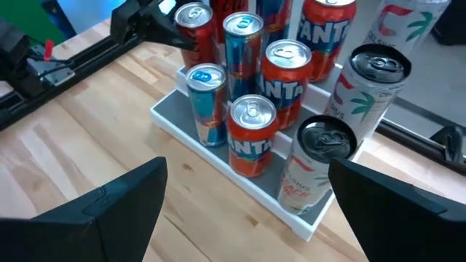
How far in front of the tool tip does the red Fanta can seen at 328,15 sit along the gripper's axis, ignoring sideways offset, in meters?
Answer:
0.212 meters
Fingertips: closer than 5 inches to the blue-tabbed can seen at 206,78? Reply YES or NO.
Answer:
NO
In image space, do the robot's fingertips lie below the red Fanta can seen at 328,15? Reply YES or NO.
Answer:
YES
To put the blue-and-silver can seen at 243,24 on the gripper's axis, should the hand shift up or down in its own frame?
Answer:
up
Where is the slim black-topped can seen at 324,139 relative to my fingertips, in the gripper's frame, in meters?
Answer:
0.075 meters to the right / 0.030 meters down / 0.108 meters forward
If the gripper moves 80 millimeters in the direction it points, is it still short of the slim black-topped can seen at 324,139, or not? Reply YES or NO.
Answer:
YES
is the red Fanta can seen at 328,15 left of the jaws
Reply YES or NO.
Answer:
NO
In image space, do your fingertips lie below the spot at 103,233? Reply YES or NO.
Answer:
NO
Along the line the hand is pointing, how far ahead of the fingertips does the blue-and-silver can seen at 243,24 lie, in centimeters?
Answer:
23.8 centimeters
